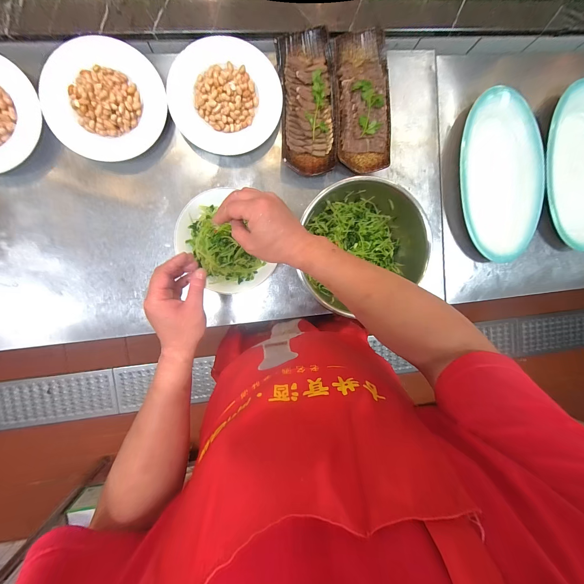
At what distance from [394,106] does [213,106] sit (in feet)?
1.40

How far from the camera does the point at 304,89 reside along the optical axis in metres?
0.56

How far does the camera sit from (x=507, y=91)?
1.867 feet

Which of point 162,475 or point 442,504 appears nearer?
point 442,504

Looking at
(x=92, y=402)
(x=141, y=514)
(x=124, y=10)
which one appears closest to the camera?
(x=141, y=514)

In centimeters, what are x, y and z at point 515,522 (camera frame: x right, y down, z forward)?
(13.1, 13.5, 15.2)

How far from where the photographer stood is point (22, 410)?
4.359 feet

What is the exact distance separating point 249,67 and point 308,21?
172 millimetres

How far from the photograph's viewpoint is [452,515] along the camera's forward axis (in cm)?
16.0

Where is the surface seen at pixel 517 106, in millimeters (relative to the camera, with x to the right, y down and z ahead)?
(508, -418, 583)

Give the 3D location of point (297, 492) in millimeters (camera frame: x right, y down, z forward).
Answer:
(4, 133, 172)

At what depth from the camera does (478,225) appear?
691 millimetres

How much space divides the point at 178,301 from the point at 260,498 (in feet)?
0.85

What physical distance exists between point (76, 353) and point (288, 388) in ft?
5.03

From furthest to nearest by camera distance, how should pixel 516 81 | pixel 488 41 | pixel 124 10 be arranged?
pixel 516 81, pixel 488 41, pixel 124 10

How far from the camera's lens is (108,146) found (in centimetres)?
54.7

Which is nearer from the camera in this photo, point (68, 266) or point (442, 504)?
point (442, 504)

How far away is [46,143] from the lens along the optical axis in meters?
0.53

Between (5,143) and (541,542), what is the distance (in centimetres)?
91.8

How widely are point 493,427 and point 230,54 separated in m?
0.77

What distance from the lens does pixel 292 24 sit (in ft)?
1.88

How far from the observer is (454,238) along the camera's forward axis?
0.66m
